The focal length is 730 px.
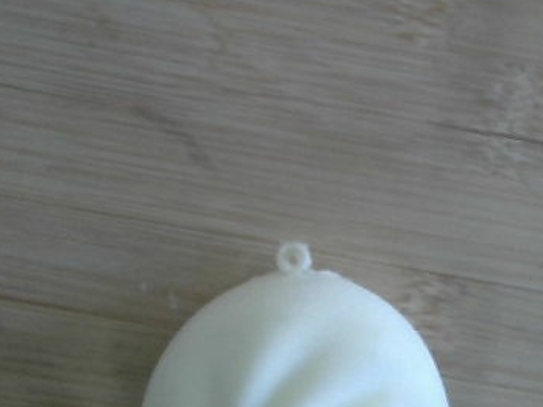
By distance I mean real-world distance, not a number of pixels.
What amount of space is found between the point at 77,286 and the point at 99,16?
57 millimetres

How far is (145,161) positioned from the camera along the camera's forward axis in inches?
5.95

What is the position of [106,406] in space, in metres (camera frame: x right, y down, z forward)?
(-0.037, 0.045, 0.163)

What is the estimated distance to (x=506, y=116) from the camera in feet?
0.49

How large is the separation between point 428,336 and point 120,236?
7.0 centimetres

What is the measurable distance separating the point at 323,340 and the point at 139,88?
0.06 meters

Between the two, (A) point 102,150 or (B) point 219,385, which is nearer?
(B) point 219,385

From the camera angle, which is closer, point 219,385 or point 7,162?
point 219,385

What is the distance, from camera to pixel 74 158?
15.1cm

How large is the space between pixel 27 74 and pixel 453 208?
9.2 centimetres

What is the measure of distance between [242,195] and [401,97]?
0.127ft

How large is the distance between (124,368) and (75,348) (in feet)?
0.04

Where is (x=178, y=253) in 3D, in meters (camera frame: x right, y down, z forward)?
(-0.020, 0.011, 0.155)

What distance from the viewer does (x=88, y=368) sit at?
0.529 feet

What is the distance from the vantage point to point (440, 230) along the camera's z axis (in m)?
0.15

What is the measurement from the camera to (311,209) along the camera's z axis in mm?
153

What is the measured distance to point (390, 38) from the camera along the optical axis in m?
0.14

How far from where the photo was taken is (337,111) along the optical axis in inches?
5.84

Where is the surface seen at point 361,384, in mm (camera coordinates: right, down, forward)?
(16, 32, 128)

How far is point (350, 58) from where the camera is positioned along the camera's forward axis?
14.6cm
